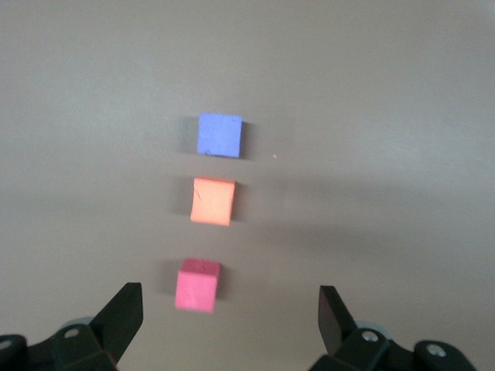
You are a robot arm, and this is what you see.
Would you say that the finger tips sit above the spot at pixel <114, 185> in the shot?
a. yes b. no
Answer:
b. no
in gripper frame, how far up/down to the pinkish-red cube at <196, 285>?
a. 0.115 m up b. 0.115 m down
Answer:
b. 0.115 m down
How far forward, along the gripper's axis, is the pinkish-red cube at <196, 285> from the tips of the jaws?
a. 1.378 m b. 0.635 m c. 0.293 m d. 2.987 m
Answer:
c. 0.293 m
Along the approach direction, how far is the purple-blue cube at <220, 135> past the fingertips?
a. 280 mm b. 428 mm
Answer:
a. 280 mm
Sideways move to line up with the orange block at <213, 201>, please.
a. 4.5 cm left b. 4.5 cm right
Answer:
a. 4.5 cm left
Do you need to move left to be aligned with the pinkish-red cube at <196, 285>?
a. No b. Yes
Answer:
b. Yes
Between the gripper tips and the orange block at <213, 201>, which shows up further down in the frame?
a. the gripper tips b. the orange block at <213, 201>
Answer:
a. the gripper tips
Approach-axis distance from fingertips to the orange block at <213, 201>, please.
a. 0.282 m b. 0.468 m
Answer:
a. 0.282 m
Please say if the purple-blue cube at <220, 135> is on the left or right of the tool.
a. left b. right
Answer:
a. left
